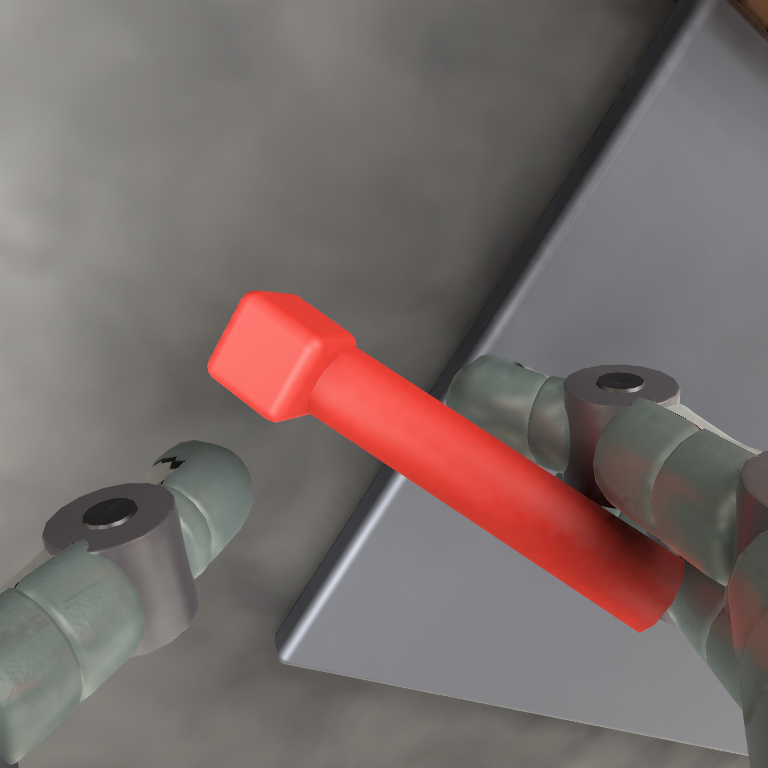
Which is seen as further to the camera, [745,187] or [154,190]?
[745,187]

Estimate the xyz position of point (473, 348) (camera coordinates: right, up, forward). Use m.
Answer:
(0.020, 0.008, 0.158)

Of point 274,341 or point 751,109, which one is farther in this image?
point 751,109

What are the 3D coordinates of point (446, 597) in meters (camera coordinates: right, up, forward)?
(0.016, -0.056, 0.188)

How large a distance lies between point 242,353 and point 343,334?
0.01m

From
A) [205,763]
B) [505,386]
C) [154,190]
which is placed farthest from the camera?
[205,763]

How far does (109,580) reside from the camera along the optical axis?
9.3 cm

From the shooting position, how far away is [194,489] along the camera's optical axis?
11.2cm

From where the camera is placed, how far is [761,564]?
67 millimetres

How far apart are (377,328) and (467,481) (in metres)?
0.07

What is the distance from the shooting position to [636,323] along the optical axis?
0.17 m

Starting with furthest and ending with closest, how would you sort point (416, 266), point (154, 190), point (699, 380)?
point (699, 380) → point (416, 266) → point (154, 190)

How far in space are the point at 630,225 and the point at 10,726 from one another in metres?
0.14

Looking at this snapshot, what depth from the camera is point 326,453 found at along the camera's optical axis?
169mm

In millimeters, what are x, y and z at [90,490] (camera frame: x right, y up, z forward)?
(-64, -23, 156)

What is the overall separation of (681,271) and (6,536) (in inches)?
6.30

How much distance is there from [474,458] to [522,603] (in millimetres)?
116

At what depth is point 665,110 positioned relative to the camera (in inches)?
5.64

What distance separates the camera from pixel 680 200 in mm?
154

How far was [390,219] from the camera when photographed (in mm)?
148

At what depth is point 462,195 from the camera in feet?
0.49

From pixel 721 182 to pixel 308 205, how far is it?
8.9 centimetres

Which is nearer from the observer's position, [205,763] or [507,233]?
[507,233]
